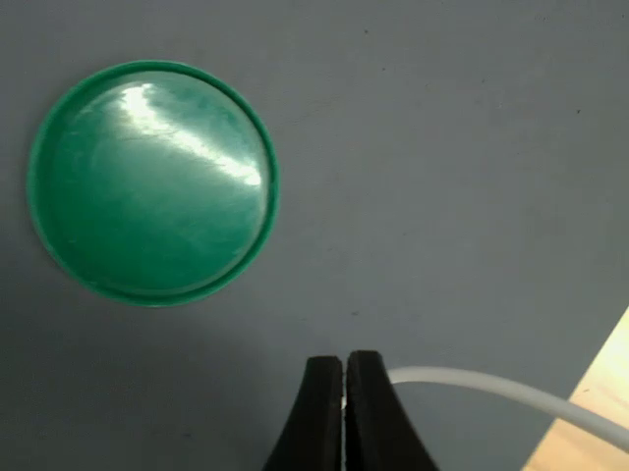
(1) From where this photo was taken, how far away is the spot at (275,414) in centimetres? No need to be exact. Answer in a sentence.
Solution: Relative to the camera, the spot at (275,414) sits at a depth of 16 cm.
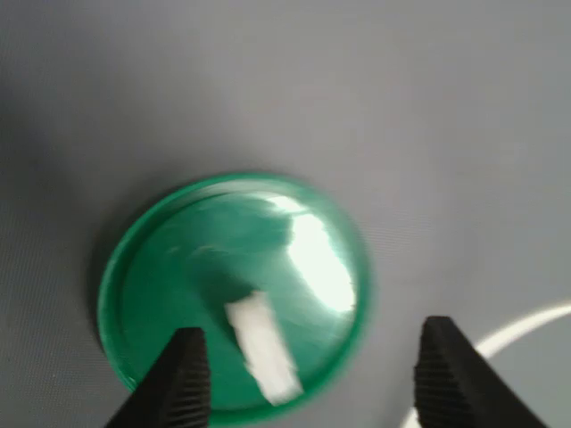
(2) From where this photo was taken, how far away is the spot at (252,157) in centimetres? No need to be exact. Answer in a sentence.
Solution: Relative to the camera, the spot at (252,157) sits at a depth of 16 cm.
